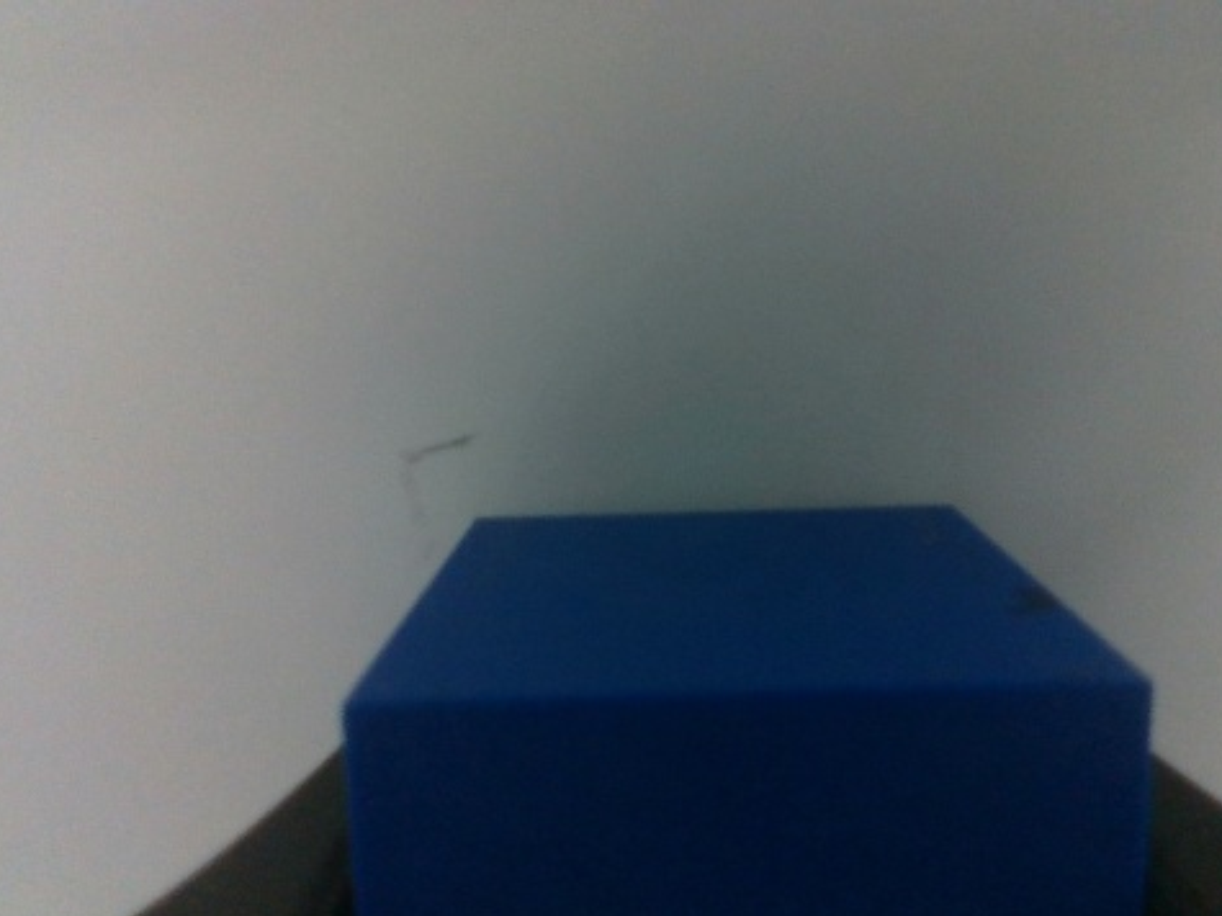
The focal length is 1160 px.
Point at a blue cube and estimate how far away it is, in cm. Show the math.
Position in the image: (744, 708)
Edges: (346, 716), (1151, 716)
Size in pixels = 1151 - 346 = 805 px
Real size ≈ 5.8 cm
Distance = focal length · real size / size in pixels = 1160 · 5.8 / 805 = 8.4 cm
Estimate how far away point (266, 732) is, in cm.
15.4
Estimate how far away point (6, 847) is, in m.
0.157
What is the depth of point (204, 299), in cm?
14.3
